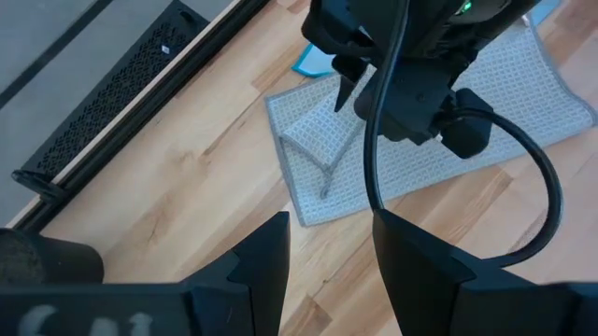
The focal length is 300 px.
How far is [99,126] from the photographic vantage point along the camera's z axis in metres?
0.75

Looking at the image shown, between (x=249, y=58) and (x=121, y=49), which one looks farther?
(x=121, y=49)

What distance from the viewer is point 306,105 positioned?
1.309ft

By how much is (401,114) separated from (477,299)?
6.56 inches

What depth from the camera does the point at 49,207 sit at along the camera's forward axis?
1.310 feet

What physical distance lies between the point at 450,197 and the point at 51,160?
0.89m

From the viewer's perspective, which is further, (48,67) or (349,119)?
(48,67)

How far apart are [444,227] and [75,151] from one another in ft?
2.76

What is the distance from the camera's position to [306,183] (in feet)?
1.24

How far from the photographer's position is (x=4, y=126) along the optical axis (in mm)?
1502

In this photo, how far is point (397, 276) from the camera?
0.08 meters

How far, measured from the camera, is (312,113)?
1.273ft

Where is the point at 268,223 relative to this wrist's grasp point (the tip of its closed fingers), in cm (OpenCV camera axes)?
(-2.0, -0.3, -1.6)

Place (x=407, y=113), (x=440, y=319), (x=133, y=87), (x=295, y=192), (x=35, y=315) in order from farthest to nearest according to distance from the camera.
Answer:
1. (x=133, y=87)
2. (x=295, y=192)
3. (x=407, y=113)
4. (x=440, y=319)
5. (x=35, y=315)

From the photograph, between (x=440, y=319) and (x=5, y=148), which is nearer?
(x=440, y=319)

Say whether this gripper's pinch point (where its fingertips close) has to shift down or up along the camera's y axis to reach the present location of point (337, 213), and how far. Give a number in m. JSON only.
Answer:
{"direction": "down", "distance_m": 0.032}

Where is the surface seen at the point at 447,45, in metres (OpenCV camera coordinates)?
(0.093, -0.081, 0.192)

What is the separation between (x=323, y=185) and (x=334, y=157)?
38mm

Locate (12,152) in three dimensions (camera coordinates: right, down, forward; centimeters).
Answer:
(-141.8, -9.1, 146.8)

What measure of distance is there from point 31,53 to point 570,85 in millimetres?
2178

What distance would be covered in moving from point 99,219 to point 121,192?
1.80 inches

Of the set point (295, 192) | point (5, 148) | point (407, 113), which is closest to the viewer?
point (407, 113)

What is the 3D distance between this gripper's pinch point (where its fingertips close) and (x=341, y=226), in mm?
259

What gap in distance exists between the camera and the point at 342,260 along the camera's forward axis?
0.35m

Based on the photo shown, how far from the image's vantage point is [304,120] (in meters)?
0.39

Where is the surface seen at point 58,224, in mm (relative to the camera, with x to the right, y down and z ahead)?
(-335, 74, 412)

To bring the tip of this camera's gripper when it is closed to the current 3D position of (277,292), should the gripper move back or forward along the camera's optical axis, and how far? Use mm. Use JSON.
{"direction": "back", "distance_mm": 27}
